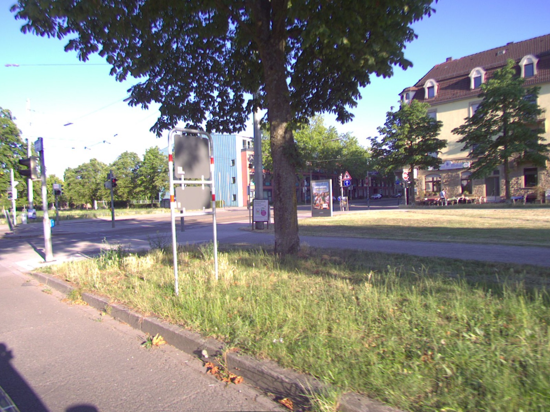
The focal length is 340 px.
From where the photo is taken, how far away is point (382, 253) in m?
7.28

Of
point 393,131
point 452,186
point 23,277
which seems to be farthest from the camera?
point 452,186

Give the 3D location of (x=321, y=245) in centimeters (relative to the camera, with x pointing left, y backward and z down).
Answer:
(-124, -928, 102)

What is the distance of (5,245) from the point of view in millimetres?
13766

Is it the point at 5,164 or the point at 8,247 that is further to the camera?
the point at 5,164

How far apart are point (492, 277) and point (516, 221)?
38.4ft

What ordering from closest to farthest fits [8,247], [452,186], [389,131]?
[8,247] < [389,131] < [452,186]

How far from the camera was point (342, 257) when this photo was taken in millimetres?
7243

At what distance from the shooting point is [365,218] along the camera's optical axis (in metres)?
19.4

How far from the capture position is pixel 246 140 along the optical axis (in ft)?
217

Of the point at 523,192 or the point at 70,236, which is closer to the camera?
the point at 70,236

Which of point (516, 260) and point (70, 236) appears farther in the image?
point (70, 236)

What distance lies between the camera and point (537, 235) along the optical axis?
1004cm

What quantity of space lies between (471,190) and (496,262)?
4329 cm

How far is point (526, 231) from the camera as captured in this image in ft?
35.1

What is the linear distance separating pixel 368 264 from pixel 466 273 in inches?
59.3

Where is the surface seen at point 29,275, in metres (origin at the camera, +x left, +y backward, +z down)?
(5.71, -7.62, 1.56)

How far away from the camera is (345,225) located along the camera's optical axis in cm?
1575

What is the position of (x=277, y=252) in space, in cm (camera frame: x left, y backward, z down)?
(-5, -746, 99)

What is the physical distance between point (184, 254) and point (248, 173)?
56.6 meters

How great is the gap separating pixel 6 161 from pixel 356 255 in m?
36.5

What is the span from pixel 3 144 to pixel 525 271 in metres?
40.4

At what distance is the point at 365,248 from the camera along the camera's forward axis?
852 cm
